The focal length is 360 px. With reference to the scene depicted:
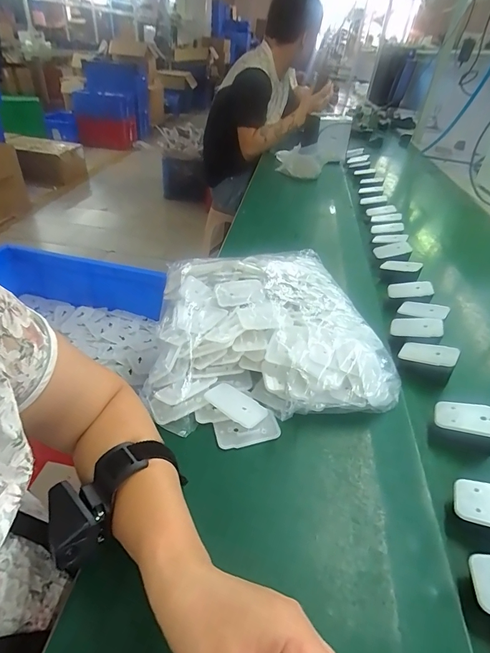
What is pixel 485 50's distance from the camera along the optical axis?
1226 mm

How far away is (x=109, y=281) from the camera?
2.794 feet

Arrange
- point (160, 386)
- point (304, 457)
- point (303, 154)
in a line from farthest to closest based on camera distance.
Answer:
1. point (303, 154)
2. point (160, 386)
3. point (304, 457)

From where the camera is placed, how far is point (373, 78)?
2340mm

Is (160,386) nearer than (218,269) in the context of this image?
Yes

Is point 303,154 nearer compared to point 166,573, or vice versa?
point 166,573

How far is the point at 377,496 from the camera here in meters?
0.34

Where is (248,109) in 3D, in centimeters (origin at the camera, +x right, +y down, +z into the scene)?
(1.1, -72.6, 121.9)

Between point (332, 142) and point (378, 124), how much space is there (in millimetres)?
870

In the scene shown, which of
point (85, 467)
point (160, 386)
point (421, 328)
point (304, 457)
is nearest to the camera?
point (85, 467)

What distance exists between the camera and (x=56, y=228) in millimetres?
2142

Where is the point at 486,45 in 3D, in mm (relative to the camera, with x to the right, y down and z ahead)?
(802, -932, 1208)

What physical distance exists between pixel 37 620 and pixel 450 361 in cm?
49.7

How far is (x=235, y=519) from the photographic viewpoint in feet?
1.07

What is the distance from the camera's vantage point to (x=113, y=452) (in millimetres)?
294

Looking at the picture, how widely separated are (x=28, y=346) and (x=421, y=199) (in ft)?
3.83

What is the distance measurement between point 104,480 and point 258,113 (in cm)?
128.5

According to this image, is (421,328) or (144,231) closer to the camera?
(421,328)

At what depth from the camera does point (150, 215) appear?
2.31 m

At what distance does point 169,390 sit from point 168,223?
2040 mm

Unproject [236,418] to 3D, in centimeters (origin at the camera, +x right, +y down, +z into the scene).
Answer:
(-0.9, 9.8, 38.9)

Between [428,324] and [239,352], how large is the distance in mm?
282

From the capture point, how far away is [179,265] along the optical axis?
59.4cm
